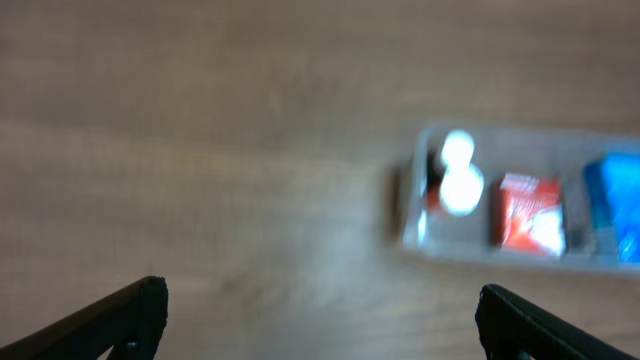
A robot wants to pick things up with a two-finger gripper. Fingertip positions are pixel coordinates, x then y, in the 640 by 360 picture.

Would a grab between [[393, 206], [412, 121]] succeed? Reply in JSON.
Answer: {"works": false, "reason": "misses"}

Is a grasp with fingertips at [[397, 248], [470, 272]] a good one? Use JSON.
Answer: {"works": false, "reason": "misses"}

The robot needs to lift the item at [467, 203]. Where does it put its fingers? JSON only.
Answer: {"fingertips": [[438, 133], [462, 221]]}

